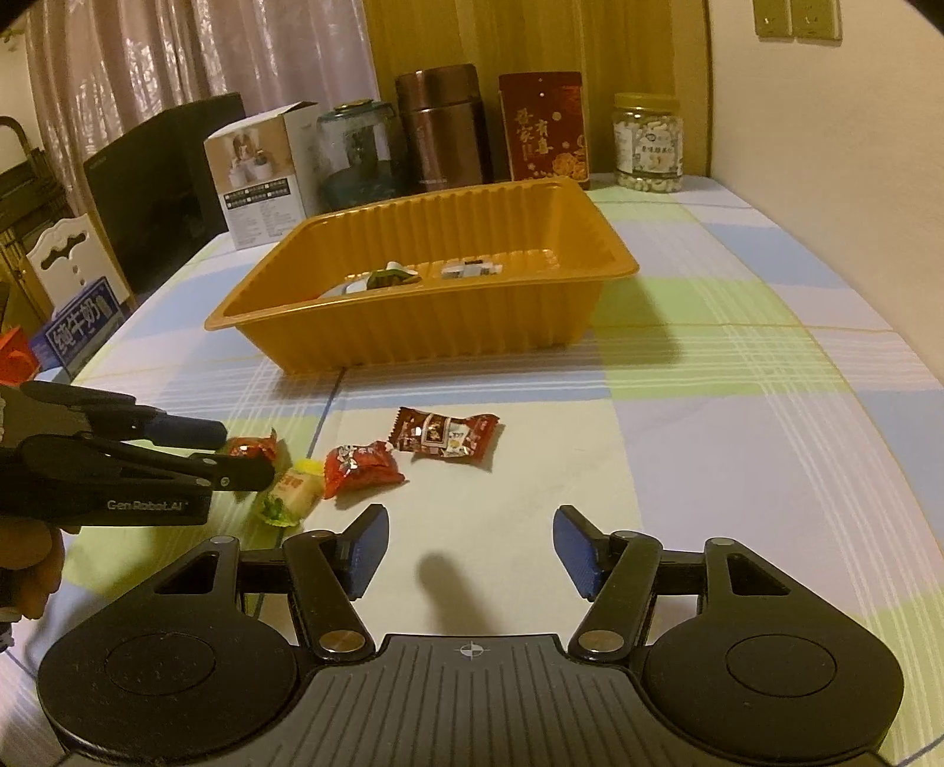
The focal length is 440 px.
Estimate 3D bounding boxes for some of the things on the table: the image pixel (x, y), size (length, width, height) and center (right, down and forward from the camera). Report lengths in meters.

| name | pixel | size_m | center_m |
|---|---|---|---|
| red candy | [347, 467] | [0.038, 0.019, 0.018] | [-0.056, 0.042, 0.211] |

